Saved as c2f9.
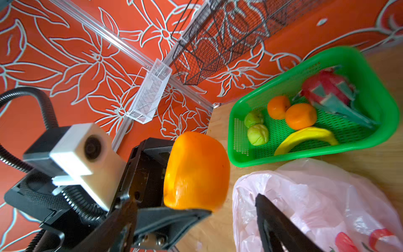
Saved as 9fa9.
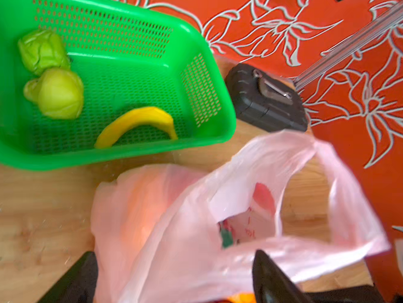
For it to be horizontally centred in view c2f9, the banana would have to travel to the left.
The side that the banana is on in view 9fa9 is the left.
